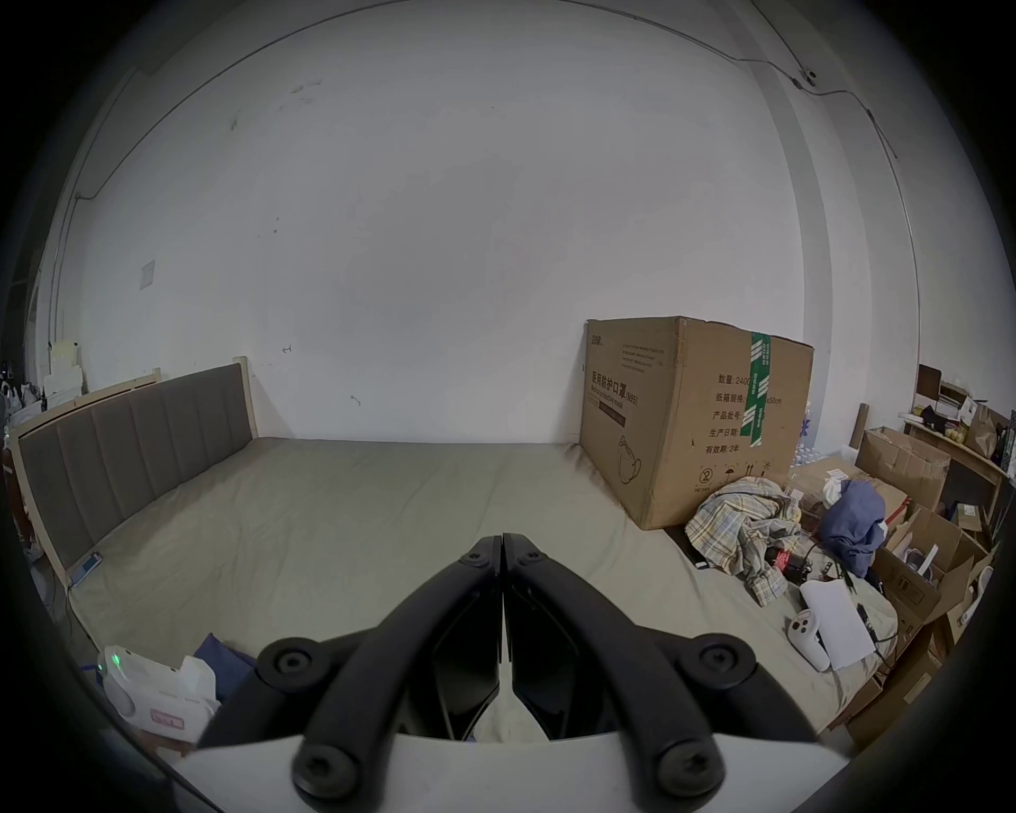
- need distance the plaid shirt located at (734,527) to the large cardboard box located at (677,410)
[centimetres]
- 28.9 centimeters.
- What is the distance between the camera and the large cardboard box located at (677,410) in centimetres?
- 57.0 centimeters.
